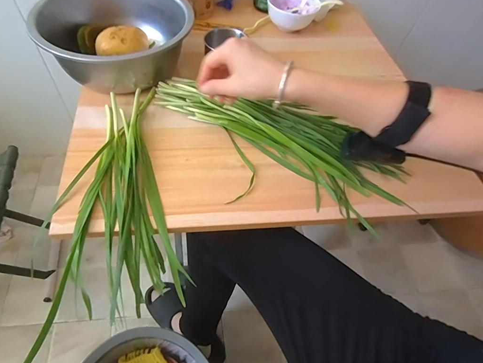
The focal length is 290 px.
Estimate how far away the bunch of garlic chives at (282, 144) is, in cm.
43.4
